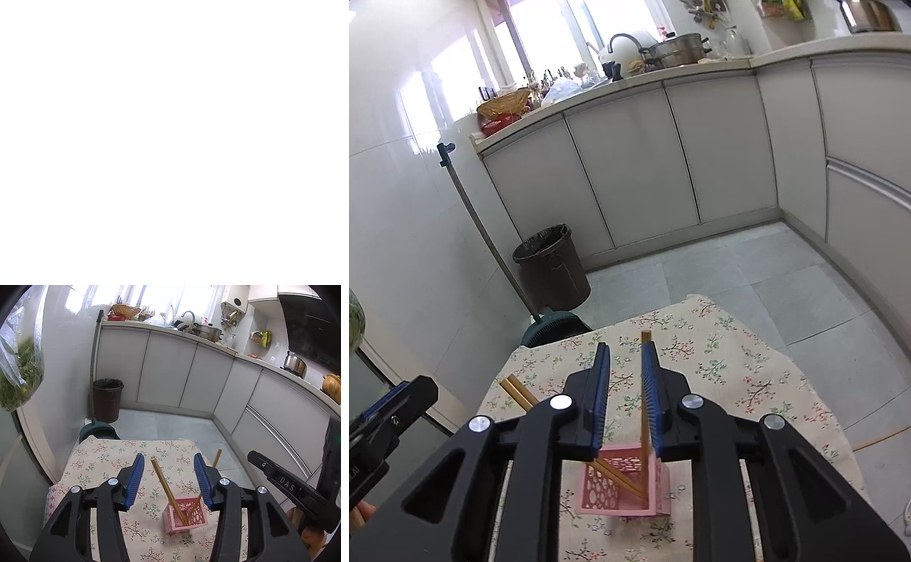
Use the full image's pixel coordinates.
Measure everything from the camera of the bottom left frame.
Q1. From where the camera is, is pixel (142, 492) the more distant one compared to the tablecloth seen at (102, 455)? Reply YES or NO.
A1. NO

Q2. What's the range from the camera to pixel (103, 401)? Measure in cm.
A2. 82.6cm

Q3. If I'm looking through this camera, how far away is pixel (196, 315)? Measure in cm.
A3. 106.6cm

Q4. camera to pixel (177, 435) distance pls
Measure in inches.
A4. 41.8in

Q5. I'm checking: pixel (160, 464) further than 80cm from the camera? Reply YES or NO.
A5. NO

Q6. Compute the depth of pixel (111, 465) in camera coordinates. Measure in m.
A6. 0.377m

